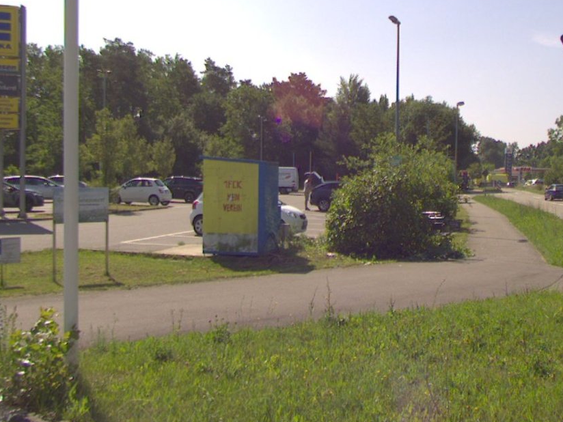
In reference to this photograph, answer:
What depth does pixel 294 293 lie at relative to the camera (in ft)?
34.0

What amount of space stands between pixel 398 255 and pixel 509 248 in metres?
3.92

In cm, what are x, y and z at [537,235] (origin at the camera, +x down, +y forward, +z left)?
(73, 2108, -807)

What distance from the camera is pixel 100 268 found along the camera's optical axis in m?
13.2

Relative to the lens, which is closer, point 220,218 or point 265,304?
point 265,304

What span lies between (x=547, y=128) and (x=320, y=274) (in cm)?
7174

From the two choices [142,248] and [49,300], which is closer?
[49,300]

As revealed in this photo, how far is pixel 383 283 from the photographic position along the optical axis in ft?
38.5

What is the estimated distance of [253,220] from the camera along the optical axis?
1488 cm

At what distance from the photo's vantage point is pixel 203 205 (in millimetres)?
15066

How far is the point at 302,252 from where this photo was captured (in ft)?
54.6

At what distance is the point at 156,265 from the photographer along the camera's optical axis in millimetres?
13888

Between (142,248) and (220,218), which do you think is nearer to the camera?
(220,218)

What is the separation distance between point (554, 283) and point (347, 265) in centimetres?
440

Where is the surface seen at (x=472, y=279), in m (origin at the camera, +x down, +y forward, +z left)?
(1.18, 11.98, -3.40)

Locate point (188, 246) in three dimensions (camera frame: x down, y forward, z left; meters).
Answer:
(0.87, 17.47, 2.36)

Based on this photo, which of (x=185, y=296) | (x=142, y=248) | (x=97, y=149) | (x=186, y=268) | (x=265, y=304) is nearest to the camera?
(x=265, y=304)

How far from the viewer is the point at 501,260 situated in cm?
1563

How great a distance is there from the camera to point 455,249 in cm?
1768

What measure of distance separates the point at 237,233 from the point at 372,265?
9.90ft

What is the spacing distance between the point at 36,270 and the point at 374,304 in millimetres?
6908

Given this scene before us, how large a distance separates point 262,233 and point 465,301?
657cm

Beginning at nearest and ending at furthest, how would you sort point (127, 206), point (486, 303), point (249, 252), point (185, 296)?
point (486, 303) → point (185, 296) → point (249, 252) → point (127, 206)
